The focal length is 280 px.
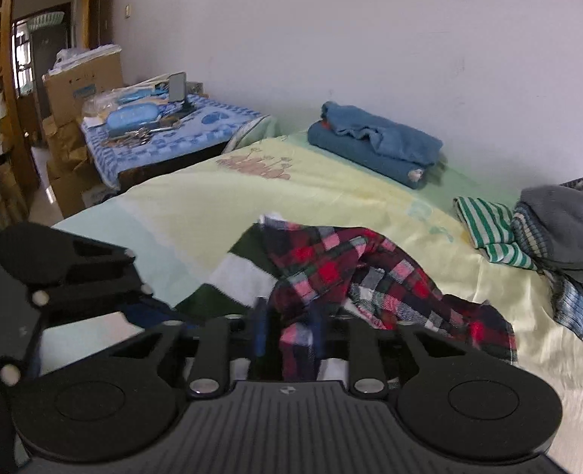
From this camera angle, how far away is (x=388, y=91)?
0.550 meters

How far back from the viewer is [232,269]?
7.80 inches

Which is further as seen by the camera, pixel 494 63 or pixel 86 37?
pixel 86 37

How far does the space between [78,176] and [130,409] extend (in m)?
1.426

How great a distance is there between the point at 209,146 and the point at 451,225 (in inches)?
20.28

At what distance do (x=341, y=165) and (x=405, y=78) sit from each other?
0.941ft

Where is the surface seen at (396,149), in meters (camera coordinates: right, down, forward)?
(0.179, -0.149, 0.441)

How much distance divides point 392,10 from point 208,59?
0.706 meters

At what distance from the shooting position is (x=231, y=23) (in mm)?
727

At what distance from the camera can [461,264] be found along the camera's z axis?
11.77 inches

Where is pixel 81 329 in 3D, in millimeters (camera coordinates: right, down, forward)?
(-187, 83, 189)

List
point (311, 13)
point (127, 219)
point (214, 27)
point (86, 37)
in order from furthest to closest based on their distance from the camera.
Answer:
1. point (86, 37)
2. point (214, 27)
3. point (311, 13)
4. point (127, 219)

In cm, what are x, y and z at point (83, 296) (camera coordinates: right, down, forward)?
(-9.5, 2.7, 10.1)

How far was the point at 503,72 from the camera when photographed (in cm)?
36.0

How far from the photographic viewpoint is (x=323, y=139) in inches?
19.48

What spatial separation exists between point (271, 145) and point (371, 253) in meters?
0.361

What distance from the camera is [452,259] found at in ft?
1.000

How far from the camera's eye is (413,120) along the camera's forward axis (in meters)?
0.544

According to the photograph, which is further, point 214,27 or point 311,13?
point 214,27

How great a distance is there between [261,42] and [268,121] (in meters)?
0.287

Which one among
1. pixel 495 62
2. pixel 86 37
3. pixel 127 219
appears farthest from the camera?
pixel 86 37

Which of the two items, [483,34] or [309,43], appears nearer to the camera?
[483,34]

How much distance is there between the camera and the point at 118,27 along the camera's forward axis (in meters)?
1.231
